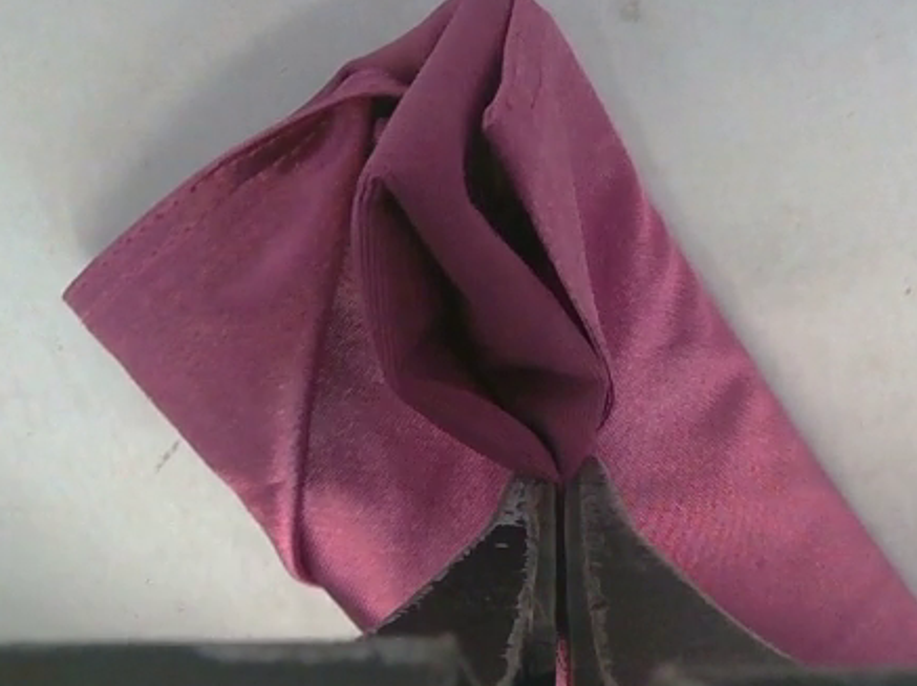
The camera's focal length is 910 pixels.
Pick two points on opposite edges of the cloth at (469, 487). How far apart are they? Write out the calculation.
Real span ≈ 9.6 cm
Endpoints: (325, 589), (719, 314)
Span in the image = √((719 − 325)² + (589 − 314)²) = 480 px
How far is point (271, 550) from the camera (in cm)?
18.9
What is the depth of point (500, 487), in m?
0.18
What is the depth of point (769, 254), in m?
0.18
